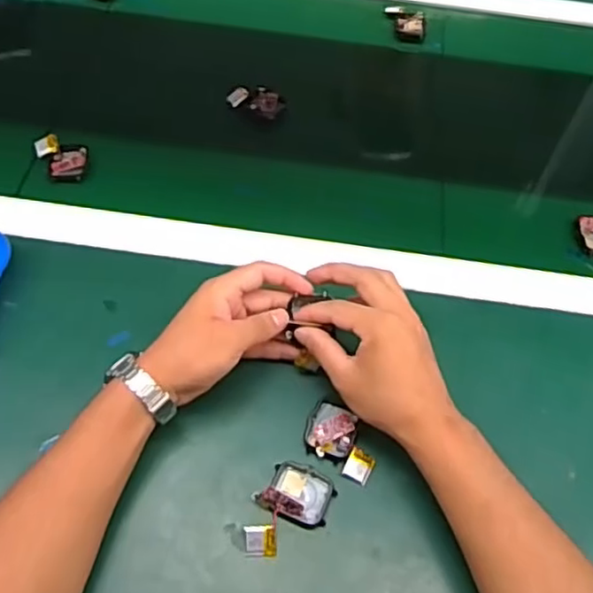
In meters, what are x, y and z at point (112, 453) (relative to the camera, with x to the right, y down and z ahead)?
(-0.123, 0.105, 0.432)

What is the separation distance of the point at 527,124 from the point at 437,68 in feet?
0.655

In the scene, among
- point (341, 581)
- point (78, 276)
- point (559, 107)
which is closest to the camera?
point (341, 581)

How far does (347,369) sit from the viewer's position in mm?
455

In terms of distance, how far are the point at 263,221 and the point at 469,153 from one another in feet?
2.486

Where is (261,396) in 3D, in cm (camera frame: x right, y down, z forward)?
(-2.8, 8.0, 51.3)

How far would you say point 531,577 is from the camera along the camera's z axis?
39.0 centimetres

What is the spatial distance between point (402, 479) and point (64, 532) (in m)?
0.236

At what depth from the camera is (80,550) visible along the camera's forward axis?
41.4 centimetres

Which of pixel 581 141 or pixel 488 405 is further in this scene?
pixel 581 141

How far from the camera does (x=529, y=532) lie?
40.4 cm

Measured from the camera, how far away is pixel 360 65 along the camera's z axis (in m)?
1.212

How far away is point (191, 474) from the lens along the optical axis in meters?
0.474

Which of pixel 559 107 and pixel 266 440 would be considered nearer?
pixel 266 440

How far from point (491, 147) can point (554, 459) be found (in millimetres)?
873

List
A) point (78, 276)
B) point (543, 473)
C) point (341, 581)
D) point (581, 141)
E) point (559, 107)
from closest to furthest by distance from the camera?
point (341, 581), point (543, 473), point (78, 276), point (581, 141), point (559, 107)

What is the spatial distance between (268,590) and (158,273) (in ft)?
0.904

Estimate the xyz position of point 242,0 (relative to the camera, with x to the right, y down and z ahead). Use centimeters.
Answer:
(-6.8, -36.9, 78.3)

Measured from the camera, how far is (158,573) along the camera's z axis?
17.21 inches

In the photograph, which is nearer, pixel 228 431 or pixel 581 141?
pixel 228 431

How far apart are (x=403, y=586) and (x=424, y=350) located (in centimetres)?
16.2

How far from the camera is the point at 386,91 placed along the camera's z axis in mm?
1242

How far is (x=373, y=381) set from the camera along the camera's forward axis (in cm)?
43.6
